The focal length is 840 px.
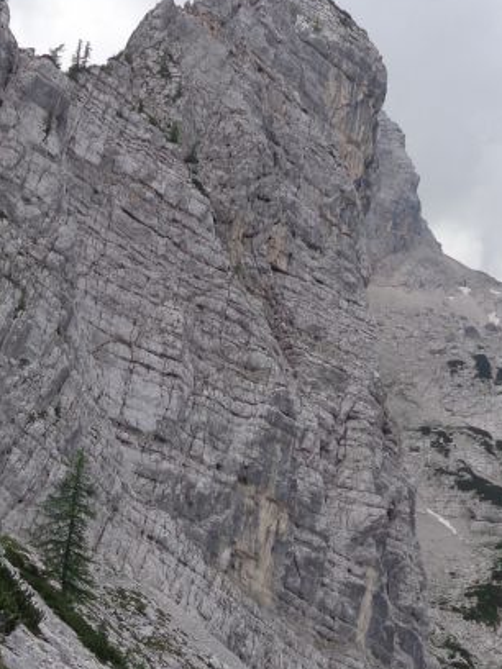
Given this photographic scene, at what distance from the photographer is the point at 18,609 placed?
79.1 ft

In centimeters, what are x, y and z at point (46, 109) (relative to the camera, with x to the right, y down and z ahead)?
(-1547, -1644, 6780)

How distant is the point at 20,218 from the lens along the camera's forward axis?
2372 inches

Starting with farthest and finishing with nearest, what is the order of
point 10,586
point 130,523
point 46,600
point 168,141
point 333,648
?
point 168,141 > point 333,648 > point 130,523 > point 46,600 > point 10,586

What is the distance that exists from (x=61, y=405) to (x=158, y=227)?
72.6ft

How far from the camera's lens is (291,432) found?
6726 cm

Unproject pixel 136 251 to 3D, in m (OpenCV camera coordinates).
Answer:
(-8.89, -6.03, 67.57)

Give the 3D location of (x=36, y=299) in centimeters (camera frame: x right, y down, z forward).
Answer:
(-1385, -200, 5551)

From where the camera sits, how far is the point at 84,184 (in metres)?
68.2

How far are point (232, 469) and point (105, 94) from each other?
34284 mm

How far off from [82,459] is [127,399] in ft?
47.1

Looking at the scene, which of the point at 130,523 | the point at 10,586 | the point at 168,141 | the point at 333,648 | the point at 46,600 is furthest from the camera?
the point at 168,141

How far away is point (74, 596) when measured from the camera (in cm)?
3886

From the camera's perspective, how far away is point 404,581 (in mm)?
74648

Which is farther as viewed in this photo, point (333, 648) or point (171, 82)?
point (171, 82)

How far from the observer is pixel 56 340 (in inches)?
2162

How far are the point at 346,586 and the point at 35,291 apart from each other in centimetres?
3246

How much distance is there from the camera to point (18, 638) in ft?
72.7

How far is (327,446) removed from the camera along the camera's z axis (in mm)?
72128

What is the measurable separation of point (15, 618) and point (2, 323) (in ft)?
107

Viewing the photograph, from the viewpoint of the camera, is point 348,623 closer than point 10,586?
No

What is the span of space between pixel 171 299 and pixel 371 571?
27116 millimetres
